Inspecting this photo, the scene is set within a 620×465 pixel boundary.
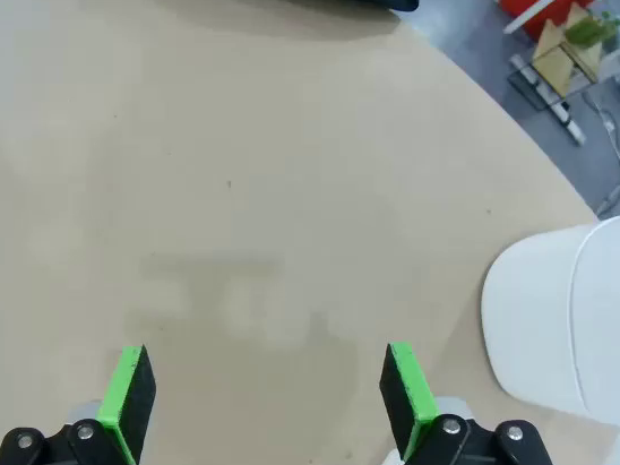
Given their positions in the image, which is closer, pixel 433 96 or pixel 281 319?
pixel 281 319

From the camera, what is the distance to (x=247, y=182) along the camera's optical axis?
25.4cm

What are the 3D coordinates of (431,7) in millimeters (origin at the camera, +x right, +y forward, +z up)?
(499, 1471, 931)

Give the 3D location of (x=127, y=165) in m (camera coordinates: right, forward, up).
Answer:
(-0.113, 0.237, 0.043)

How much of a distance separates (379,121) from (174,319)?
192 millimetres

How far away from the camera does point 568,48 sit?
3.946 ft

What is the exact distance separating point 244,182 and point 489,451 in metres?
0.206

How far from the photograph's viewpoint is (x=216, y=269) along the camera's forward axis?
0.242m

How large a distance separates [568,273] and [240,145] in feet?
0.714

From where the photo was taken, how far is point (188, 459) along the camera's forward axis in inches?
8.60

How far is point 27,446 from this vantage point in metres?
0.073

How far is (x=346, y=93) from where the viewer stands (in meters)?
0.282

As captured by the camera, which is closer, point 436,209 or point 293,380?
point 293,380

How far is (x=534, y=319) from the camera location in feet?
0.753

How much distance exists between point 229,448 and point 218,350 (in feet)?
0.208

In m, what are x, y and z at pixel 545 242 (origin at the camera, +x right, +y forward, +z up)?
(0.166, 0.257, -0.005)

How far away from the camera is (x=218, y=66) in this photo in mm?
261

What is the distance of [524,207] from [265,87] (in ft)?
0.739

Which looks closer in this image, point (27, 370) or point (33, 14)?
point (27, 370)

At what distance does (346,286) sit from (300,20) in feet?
0.649

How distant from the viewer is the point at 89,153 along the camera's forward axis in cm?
23.1
